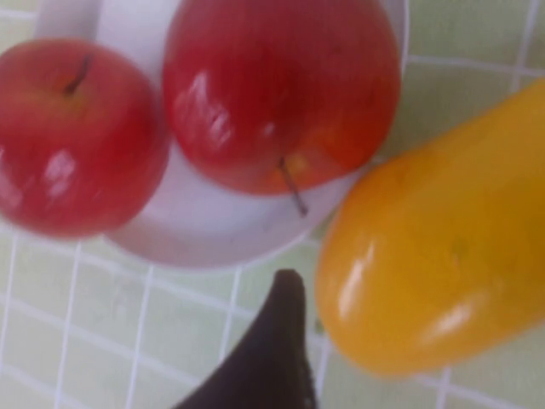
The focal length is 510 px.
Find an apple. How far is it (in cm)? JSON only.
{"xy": [83, 145], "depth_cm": 19.2}
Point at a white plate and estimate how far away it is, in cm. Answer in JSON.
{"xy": [196, 225], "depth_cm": 26.2}
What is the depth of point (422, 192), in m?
0.165
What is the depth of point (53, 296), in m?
0.312
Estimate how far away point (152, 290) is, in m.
0.280
